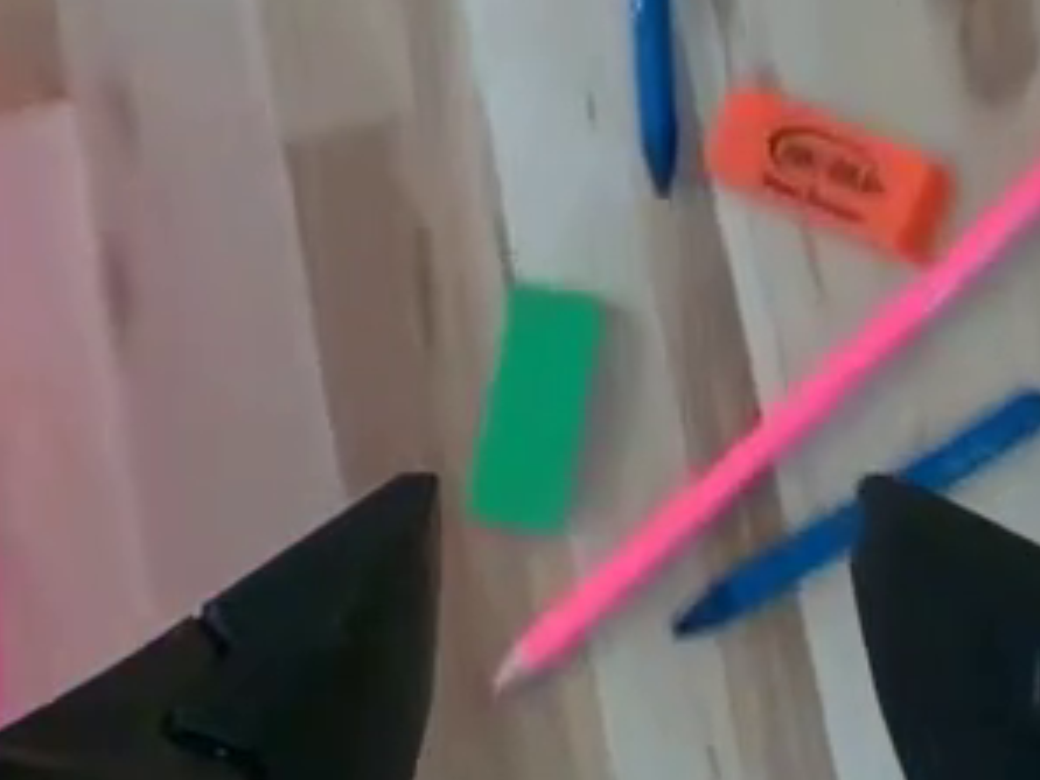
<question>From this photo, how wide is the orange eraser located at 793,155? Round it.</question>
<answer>Approx. 2 cm.</answer>
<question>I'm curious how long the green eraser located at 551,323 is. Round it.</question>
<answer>Approx. 5 cm.</answer>
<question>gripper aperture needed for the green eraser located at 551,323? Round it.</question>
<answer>Approx. 2 cm.</answer>
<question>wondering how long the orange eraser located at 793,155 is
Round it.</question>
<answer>Approx. 5 cm.</answer>
